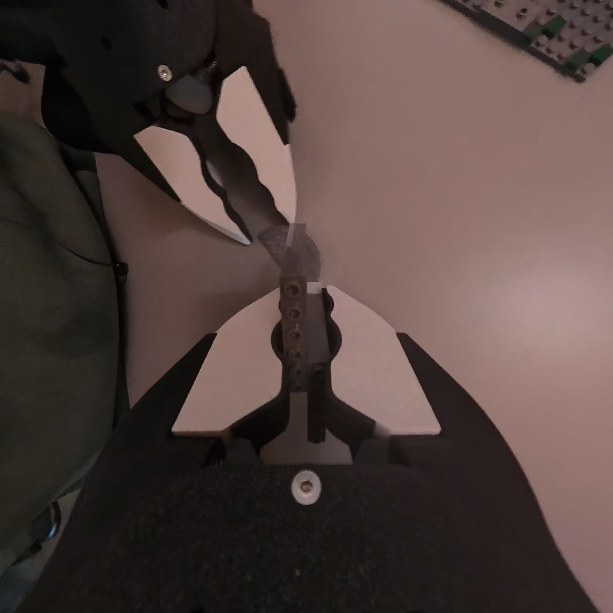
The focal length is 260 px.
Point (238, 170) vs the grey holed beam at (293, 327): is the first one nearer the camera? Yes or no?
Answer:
no
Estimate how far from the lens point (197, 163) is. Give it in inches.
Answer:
6.1
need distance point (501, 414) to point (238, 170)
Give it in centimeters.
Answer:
26.3
